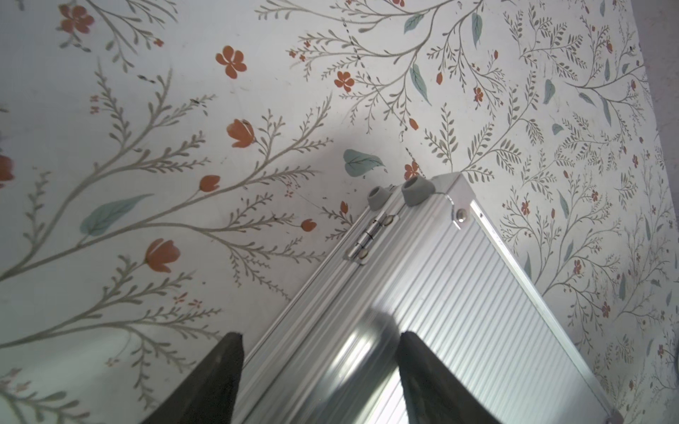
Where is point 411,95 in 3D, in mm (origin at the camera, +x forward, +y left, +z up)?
(188, -67, 85)

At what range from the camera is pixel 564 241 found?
10.24 inches

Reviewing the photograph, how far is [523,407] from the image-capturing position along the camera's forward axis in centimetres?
12.6

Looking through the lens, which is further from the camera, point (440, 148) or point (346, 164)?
point (440, 148)

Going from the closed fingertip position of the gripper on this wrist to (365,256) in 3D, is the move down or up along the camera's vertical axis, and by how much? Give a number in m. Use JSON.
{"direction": "up", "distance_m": 0.030}

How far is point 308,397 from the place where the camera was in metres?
0.09

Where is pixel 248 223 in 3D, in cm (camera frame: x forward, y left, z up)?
(13.7, 4.5, -0.8)

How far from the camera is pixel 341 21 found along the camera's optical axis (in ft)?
0.55

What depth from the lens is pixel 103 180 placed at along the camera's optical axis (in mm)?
115

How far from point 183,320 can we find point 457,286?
0.453 feet

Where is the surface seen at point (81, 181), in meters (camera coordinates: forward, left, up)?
(0.112, 0.116, 0.013)

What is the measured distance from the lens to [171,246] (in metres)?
0.12

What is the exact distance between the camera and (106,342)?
11.2cm

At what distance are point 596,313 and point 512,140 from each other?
0.22 meters

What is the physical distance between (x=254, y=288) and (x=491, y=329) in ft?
0.41

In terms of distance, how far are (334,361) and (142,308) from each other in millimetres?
99

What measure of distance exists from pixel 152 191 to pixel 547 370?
0.23 metres

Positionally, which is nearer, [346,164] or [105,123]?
[105,123]

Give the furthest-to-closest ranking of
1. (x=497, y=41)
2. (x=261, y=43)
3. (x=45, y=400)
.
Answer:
(x=497, y=41), (x=261, y=43), (x=45, y=400)

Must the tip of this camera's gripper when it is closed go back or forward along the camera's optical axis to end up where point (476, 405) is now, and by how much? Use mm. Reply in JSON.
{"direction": "back", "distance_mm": 35}

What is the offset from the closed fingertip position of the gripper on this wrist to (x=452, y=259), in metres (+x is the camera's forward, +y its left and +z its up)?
(0.016, -0.059, 0.028)

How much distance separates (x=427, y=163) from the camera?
0.19 metres

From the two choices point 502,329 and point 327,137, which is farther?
point 327,137

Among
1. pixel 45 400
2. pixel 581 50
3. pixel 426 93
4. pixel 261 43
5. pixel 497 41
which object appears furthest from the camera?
pixel 581 50

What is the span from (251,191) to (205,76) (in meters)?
0.07

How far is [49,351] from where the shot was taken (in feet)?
0.34

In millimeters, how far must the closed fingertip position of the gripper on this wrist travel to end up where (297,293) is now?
53
